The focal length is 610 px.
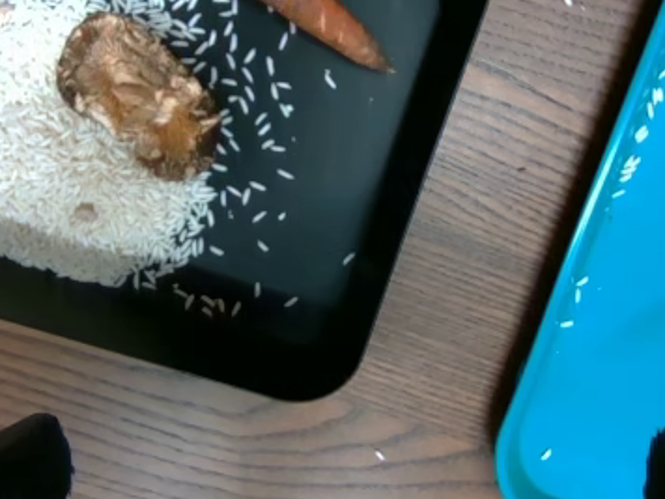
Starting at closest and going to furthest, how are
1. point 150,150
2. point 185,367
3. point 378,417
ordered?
1. point 150,150
2. point 185,367
3. point 378,417

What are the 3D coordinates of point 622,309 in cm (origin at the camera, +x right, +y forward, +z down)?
(13.2, 27.1, 2.7)

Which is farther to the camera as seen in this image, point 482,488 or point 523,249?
point 482,488

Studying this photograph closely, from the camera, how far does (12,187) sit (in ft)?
0.834

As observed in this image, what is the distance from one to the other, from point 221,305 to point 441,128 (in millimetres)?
119

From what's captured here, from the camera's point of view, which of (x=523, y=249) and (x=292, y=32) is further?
(x=523, y=249)

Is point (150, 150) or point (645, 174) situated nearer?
point (150, 150)

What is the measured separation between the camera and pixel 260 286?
265mm

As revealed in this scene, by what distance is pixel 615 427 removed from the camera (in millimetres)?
283

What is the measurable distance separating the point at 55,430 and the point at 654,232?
0.254 m

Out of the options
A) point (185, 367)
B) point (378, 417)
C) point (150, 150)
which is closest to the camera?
point (150, 150)

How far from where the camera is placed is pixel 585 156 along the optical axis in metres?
0.260

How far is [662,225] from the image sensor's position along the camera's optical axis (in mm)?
264

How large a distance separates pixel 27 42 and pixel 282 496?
226mm

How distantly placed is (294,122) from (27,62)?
108mm

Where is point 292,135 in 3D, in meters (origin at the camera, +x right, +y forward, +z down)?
(-0.016, 0.252, -0.047)

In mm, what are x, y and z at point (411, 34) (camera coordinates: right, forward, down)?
(33, 245, -88)

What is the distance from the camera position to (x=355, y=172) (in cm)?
25.6

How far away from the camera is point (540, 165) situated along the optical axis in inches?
10.24

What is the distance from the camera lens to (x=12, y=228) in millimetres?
258

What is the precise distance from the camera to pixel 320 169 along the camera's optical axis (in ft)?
0.838
